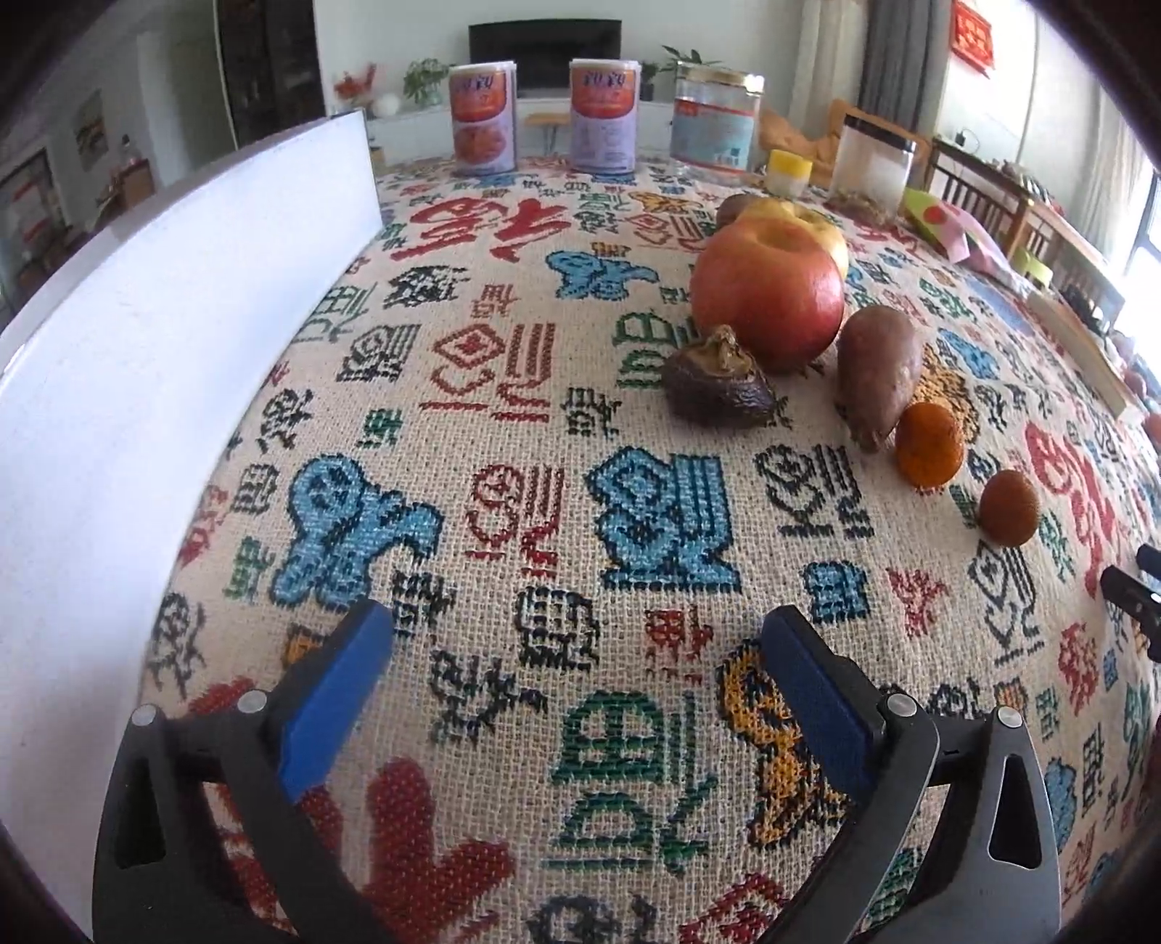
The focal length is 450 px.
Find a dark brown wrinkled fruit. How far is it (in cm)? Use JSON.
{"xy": [715, 385], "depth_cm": 13.6}
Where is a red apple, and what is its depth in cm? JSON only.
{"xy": [763, 277], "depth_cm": 14.0}
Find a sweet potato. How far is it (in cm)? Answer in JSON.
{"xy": [880, 346], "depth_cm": 13.8}
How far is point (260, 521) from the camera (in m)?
0.13
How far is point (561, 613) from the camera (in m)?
0.12
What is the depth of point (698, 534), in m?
0.13
